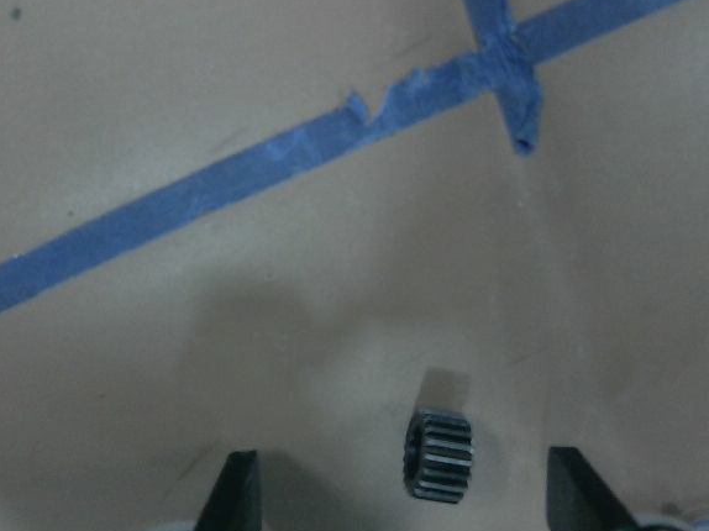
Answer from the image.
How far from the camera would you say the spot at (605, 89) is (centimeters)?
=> approx. 13.2 cm
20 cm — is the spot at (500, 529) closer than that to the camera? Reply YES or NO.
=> YES
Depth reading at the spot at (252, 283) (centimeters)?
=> approx. 14.0 cm
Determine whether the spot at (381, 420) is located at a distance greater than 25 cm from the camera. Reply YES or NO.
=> NO
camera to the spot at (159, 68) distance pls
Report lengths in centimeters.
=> approx. 12.5 cm
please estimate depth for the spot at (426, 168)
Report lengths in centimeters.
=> approx. 13.4 cm
